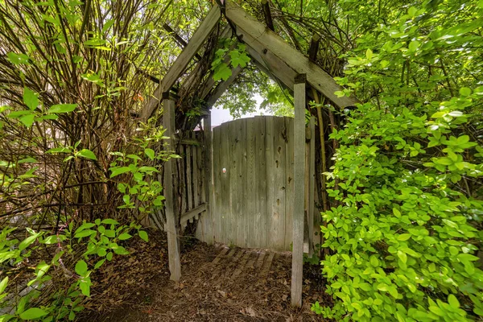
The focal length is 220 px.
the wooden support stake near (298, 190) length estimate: 2.02m.
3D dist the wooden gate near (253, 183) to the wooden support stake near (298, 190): 0.96m.
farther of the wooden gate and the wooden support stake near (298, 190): The wooden gate.
